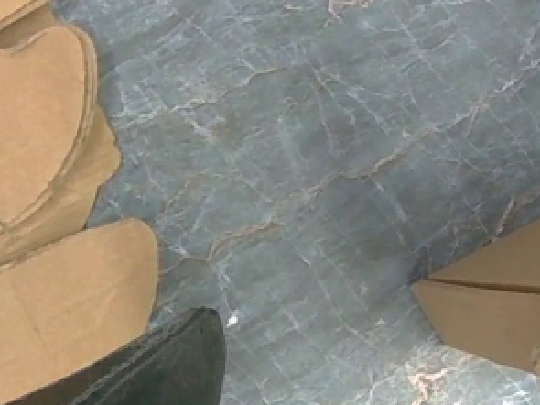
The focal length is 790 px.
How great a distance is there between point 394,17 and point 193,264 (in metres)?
0.136

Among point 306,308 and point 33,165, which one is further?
point 306,308

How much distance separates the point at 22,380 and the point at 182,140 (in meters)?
0.104

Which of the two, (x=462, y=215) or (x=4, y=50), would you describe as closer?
(x=4, y=50)

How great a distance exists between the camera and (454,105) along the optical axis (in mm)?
342

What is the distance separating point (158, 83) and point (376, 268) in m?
0.113

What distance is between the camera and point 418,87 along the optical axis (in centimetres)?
34.1

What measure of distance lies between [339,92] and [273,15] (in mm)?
41

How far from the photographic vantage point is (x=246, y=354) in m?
0.317

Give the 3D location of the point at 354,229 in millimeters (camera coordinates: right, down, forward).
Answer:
(35, 11, 329)

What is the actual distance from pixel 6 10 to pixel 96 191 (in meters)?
0.069

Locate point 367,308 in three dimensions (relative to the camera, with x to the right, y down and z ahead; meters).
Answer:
(0.040, 0.044, 0.324)

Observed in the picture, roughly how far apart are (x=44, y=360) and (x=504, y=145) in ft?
0.663

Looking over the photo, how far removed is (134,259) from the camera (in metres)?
0.303

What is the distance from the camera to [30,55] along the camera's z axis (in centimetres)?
29.3

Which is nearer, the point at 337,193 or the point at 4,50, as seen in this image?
the point at 4,50

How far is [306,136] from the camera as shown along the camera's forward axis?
0.332 m

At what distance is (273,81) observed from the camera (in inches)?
13.14

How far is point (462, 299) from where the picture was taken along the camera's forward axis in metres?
0.278

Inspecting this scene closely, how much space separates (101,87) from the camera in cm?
32.6

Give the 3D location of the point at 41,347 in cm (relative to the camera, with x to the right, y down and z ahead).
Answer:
(-7.8, 5.1, 30.3)
